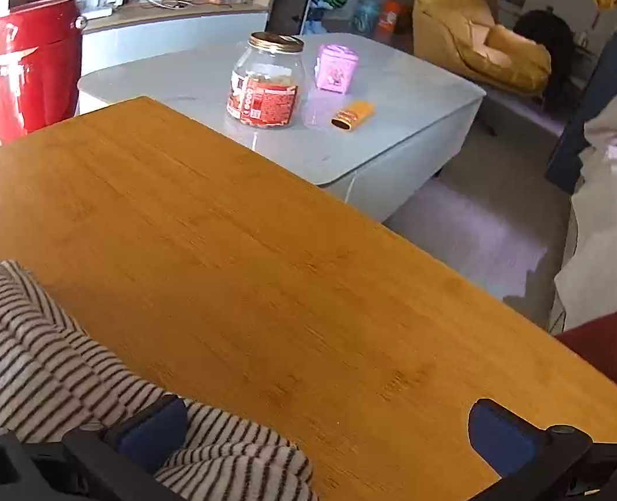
- depth of the spot at <287, 98>: 65.3 cm.
- the spot at <31, 384> z distance from camera: 10.4 cm.
- straight-line distance the spot at <545, 104> to the spot at <197, 54>: 342.3 cm.
